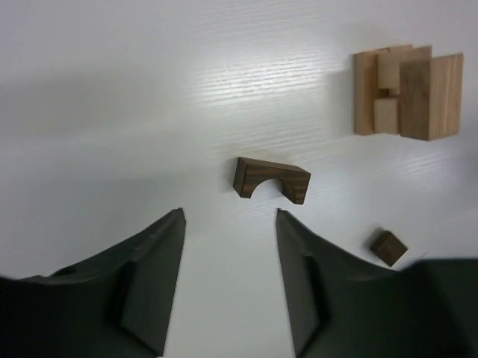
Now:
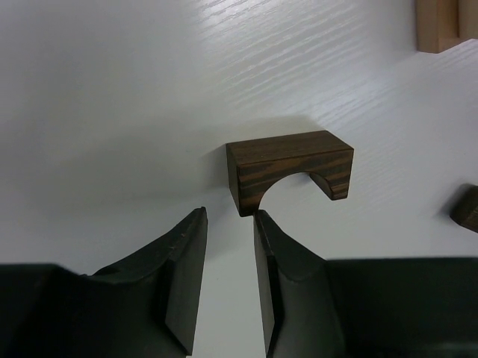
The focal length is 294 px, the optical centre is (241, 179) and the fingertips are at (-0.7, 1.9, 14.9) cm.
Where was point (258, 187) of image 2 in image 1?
[255, 180]
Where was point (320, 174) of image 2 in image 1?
[290, 183]
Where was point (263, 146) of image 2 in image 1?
[260, 161]
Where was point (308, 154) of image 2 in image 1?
[286, 169]
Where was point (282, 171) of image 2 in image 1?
[270, 174]
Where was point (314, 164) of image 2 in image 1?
[288, 176]
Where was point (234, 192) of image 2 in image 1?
[238, 183]
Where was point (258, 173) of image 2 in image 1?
[257, 171]
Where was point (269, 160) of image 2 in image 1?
[264, 166]
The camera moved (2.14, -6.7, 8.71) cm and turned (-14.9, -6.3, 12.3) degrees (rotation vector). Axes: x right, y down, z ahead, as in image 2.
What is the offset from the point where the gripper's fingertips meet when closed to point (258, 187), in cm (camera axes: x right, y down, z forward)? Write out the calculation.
Match in image 1: (255, 180)
Lens distortion: small
Without the rotation = (255, 180) rotated by (14.9, 6.3, -12.3) degrees = (280, 95)
Disparity in y = 95 - 187 = -92 px
Pixels from centre = 95 - 179 = -84 px
Depth = (focal length * move down - pixels from centre * move ahead) / disparity = (294 * (-6.7) - (-84) * 8.71) / (-92) = (-1969.8 - (-731.64)) / (-92) = -1238.16 / (-92) = 13.5 cm
Right of the camera = (x - centre x) * depth / focal length = (258 - 241) * 13.5 / 294 = 0.8 cm
Down from the camera = (y - centre y) * depth / focal length = (187 - 179) * 13.5 / 294 = 0.4 cm
Offset = (right, down, depth) - fingertips = (0.8, 0.4, 13.5) - (-0.7, 1.9, 14.9) = (1.5, -1.5, -1.4) cm
Between the fingers? no
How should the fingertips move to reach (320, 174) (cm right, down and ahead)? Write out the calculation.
Match in image 1: (290, 183)
Lens distortion: small
Without the rotation = (290, 183) rotated by (14.9, 6.3, -12.3) degrees = (318, 90)
Disparity in y = 90 - 174 = -84 px
Pixels from centre = 90 - 179 = -89 px
Depth = (focal length * move down - pixels from centre * move ahead) / disparity = (294 * (-6.7) - (-89) * 8.71) / (-84) = (-1969.8 - (-775.19)) / (-84) = -1194.61 / (-84) = 14.2 cm
Right of the camera = (x - centre x) * depth / focal length = (320 - 241) * 14.2 / 294 = 3.8 cm
Down from the camera = (y - centre y) * depth / focal length = (174 - 179) * 14.2 / 294 = -0.2 cm
Offset = (right, down, depth) - fingertips = (3.8, -0.2, 14.2) - (-0.7, 1.9, 14.9) = (4.5, -2.1, -0.7) cm
Between the fingers? no
